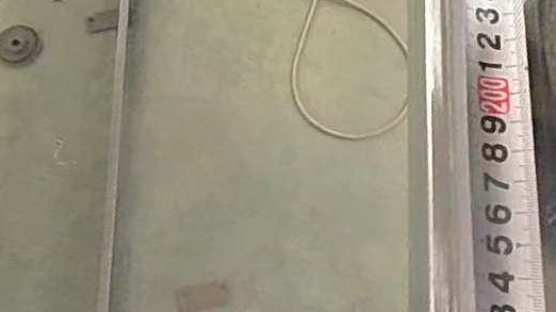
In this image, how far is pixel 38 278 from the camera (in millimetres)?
1078

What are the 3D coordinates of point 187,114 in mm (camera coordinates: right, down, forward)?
(-164, -76, 1160)

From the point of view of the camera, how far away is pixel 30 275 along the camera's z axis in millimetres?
1079

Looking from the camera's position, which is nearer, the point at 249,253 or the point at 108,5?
the point at 249,253

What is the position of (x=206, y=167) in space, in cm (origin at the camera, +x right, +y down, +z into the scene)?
(-12.8, 2.1, 113.5)

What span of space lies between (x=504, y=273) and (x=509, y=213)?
0.061ft

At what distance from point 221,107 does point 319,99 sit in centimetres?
18.2

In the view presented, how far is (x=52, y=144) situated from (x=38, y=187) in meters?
0.083

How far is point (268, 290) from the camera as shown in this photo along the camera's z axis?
107.8 cm

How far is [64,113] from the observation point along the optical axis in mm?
1173

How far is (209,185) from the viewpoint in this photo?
44.48 inches

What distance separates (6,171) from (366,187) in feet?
2.122

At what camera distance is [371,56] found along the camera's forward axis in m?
1.201

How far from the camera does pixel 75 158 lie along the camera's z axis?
3.749 ft

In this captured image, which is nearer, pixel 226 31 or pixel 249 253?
pixel 249 253

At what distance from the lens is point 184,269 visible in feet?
3.565

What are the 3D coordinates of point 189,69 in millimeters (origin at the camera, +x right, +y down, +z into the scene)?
(-169, -164, 1202)

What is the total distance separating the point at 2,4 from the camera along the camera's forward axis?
1241mm

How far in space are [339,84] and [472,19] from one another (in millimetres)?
974

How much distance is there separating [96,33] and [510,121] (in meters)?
1.121
